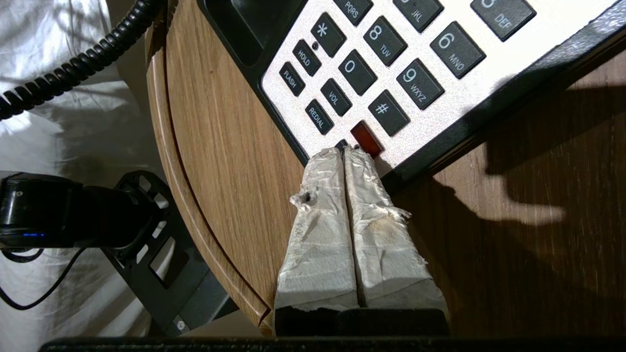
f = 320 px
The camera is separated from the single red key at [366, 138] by 4.9 inches.
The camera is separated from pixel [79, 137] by 18.1 inches.
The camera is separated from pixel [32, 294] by 22.1 inches.
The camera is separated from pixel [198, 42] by 9.1 inches.
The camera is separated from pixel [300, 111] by 5.8 inches.
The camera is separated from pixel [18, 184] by 13.2 inches.
